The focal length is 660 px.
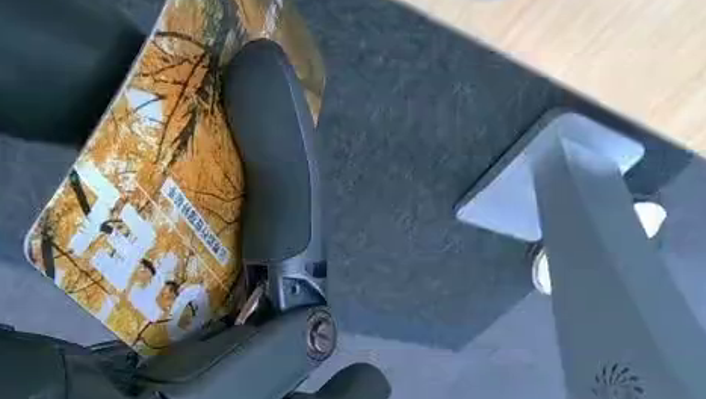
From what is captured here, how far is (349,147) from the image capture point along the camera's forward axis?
4.218 ft

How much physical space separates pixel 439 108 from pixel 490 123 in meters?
0.126

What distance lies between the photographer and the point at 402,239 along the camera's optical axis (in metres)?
1.538

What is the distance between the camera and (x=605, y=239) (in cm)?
124.2

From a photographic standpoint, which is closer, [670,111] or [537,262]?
[670,111]

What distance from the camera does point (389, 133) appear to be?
1.283 metres

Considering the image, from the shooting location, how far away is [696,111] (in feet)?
0.907

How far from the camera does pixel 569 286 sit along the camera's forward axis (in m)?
1.250

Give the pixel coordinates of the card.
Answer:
[151, 201]

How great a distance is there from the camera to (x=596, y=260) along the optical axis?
48.10 inches

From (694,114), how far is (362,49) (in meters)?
0.883

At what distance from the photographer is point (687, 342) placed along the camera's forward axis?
3.789 feet

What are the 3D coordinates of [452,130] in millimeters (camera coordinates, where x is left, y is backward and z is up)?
(-189, -1317, 134)

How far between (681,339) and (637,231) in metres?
0.249

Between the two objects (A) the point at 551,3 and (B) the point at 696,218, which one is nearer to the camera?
(A) the point at 551,3

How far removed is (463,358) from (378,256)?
2.114 ft

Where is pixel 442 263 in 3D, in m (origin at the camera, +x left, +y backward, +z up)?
(-0.213, -1.649, -0.159)

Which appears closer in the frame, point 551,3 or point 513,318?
point 551,3
